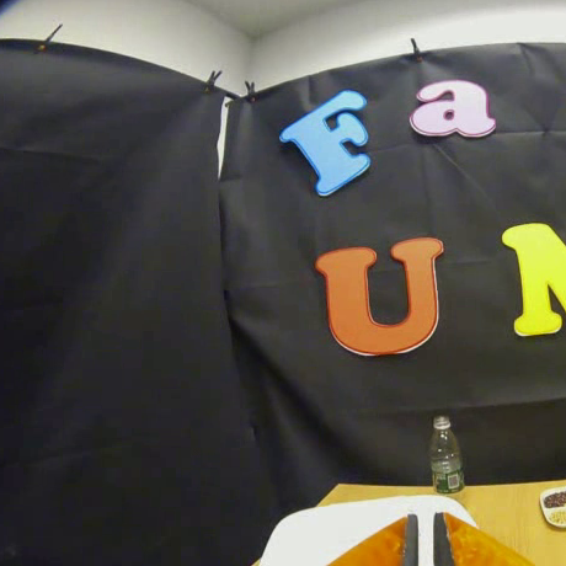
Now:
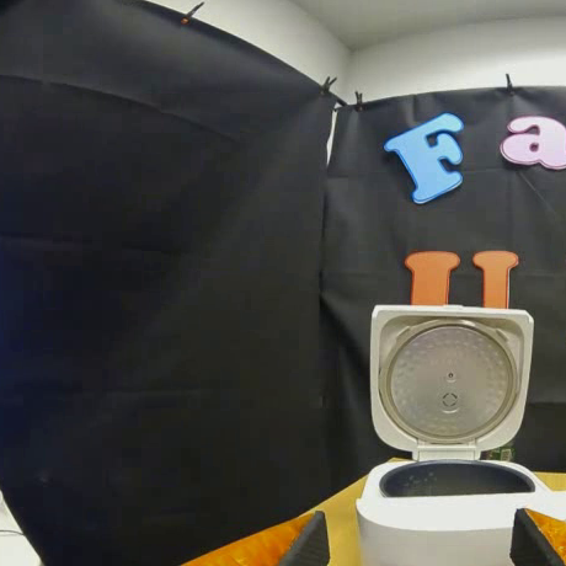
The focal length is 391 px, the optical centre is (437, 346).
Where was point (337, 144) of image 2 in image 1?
[230, 143]
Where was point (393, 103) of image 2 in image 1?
[287, 89]
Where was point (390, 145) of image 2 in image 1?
[286, 135]
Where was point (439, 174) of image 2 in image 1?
[344, 159]
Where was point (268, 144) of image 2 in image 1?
[149, 157]
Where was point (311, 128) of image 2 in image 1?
[197, 131]
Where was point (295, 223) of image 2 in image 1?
[190, 239]
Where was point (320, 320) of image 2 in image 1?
[233, 344]
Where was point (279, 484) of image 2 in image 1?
[231, 524]
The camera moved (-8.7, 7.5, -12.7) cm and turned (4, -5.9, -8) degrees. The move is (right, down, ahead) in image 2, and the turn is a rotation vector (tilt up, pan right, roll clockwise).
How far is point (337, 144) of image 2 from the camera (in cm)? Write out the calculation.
Match in image 1: (230, 143)
Lens distortion: too large to triangulate
Depth by eye: about 112.5 cm
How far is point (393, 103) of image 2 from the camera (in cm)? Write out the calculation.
Match in image 1: (287, 89)
Lens distortion: too large to triangulate
Depth by eye: about 113.2 cm
